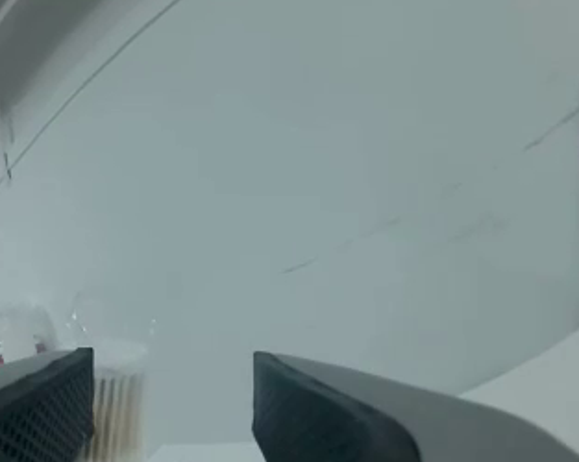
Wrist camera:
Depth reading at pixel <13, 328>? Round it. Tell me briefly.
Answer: About 32 inches from the camera.
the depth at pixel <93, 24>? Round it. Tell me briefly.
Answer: About 37 inches.
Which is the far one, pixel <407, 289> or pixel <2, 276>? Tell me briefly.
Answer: Pixel <2, 276>, I'd say.
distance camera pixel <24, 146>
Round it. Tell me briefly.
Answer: Around 39 inches.
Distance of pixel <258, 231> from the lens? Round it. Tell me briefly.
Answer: Around 31 inches.
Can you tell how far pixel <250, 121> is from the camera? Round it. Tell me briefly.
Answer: Around 32 inches.
